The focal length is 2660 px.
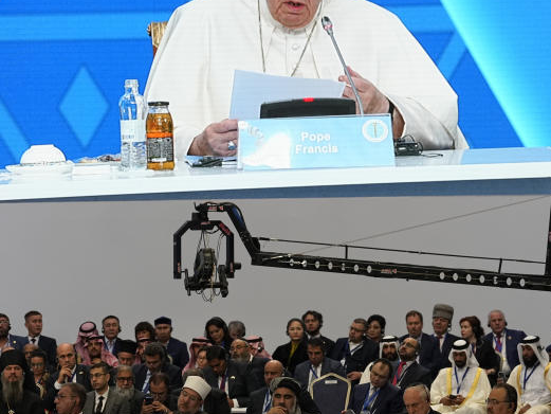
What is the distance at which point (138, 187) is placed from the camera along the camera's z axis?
872 inches

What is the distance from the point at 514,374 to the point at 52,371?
10.6 feet

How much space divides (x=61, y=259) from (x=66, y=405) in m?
7.71

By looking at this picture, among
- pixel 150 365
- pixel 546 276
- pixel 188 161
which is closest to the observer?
pixel 546 276

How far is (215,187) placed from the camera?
22030mm

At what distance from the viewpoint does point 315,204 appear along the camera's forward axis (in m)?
22.0

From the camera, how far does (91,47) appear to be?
22388 millimetres

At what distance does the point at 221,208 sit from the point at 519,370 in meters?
2.58

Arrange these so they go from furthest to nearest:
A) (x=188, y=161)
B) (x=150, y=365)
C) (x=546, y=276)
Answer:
(x=188, y=161), (x=150, y=365), (x=546, y=276)

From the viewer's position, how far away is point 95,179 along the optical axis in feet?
73.2

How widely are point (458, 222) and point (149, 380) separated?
16.0ft

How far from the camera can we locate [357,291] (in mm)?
22091

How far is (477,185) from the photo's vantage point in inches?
866

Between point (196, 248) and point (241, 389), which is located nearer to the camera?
point (241, 389)

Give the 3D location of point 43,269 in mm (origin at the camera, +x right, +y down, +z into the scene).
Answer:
(-1956, 527, 22459)

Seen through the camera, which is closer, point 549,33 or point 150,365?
point 150,365

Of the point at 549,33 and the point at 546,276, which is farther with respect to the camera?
the point at 549,33

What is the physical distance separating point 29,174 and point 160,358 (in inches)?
204

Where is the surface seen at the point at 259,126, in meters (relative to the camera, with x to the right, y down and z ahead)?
(-0.13, -0.64, 21.24)

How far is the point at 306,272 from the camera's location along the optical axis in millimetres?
22072

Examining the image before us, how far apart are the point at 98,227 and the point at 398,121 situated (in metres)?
2.72

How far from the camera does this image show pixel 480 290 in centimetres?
2183

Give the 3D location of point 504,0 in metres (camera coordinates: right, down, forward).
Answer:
(1.90, -1.71, 22.00)
